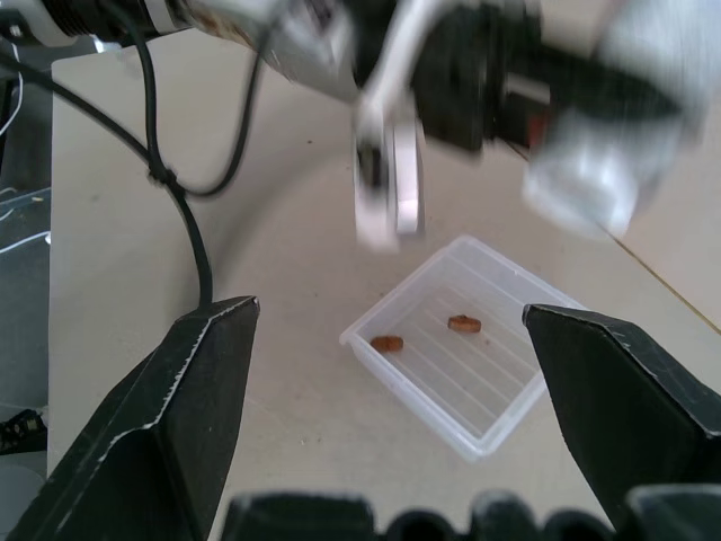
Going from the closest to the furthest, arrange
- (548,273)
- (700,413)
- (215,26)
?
(700,413) < (215,26) < (548,273)

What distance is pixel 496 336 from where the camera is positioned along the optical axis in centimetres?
28.3

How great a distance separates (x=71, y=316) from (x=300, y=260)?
0.559 feet

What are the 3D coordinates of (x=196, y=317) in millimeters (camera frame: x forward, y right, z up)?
(78, -28, -8)

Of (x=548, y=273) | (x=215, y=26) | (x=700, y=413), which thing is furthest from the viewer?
(x=548, y=273)

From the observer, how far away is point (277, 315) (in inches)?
12.18

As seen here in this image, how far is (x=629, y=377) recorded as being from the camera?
6.8cm

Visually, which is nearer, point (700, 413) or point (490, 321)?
point (700, 413)

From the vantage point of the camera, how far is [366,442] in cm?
25.4

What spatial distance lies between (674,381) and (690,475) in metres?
0.012

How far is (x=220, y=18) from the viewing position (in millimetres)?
211

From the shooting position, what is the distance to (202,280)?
32.3 centimetres

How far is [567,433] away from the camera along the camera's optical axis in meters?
0.086

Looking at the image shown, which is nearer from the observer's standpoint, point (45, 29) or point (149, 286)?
point (45, 29)

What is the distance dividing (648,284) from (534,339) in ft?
0.843

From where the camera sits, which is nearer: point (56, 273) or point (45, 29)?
point (45, 29)

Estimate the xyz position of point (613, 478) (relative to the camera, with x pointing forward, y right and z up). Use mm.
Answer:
(72, 42, -34)

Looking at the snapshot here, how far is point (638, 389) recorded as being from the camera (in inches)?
2.62

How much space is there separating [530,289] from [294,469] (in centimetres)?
18.3

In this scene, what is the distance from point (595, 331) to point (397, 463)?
194 mm

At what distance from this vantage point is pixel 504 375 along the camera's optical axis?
0.266m

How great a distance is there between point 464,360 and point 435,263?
7.3 centimetres

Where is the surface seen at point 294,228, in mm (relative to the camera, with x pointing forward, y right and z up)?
(357, -48, 33)
